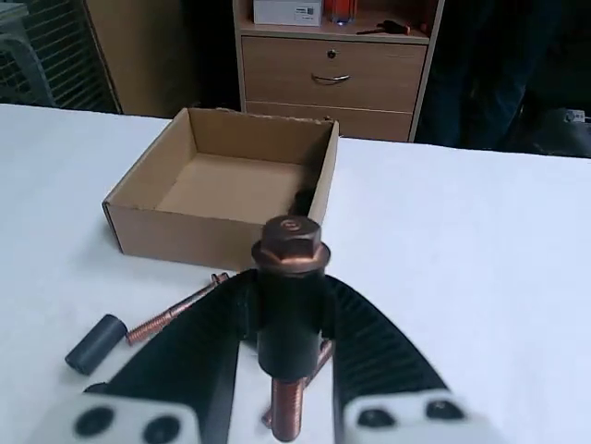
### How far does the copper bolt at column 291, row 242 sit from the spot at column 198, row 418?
Looks like 0.050 metres.

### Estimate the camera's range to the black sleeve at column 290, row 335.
Its depth is about 0.124 metres.

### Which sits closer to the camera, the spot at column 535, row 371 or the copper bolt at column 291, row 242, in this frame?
The copper bolt at column 291, row 242 sits closer.

